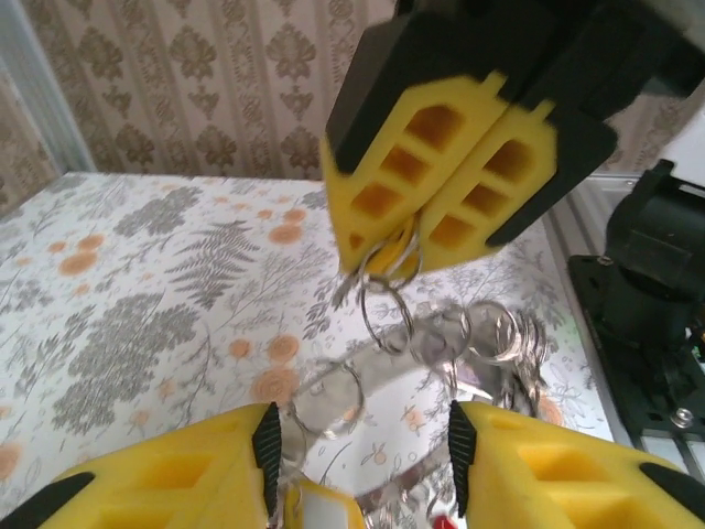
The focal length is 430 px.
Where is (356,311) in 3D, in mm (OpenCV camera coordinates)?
(0, 44, 413)

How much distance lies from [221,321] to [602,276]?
37.4 cm

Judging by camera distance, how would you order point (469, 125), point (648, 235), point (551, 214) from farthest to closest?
point (551, 214) > point (648, 235) > point (469, 125)

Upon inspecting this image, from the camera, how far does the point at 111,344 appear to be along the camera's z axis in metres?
0.391

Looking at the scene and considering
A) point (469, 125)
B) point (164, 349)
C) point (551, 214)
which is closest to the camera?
point (469, 125)

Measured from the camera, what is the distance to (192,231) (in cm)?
52.8

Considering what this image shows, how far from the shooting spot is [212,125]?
0.651m

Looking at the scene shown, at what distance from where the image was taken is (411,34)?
3.06 inches

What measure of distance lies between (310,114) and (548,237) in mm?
363

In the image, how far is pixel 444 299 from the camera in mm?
420

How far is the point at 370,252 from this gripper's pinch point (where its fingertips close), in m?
0.043

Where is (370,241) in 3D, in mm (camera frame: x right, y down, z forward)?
(4, -6, 113)

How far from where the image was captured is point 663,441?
301mm

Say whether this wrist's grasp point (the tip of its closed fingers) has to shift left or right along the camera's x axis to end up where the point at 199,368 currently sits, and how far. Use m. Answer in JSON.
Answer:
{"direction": "left", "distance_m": 0.136}

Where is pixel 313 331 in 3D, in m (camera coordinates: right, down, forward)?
(-0.039, 0.061, 0.394)

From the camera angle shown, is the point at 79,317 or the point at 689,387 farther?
the point at 79,317

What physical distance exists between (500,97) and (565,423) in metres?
0.300

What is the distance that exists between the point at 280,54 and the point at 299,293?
341 mm

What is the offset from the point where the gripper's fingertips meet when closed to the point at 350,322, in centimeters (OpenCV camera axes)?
(-0.7, 1.9, 30.8)

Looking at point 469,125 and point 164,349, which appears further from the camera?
point 164,349

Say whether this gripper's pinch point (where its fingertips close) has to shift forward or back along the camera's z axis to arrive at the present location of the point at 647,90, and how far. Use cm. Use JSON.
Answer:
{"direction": "forward", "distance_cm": 1.8}

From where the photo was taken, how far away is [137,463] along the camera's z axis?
67 millimetres

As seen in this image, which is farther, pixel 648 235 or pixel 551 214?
pixel 551 214

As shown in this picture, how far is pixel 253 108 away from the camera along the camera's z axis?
623 mm

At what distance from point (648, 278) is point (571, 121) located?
0.294 meters

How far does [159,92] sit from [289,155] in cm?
21.0

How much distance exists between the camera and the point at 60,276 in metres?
0.472
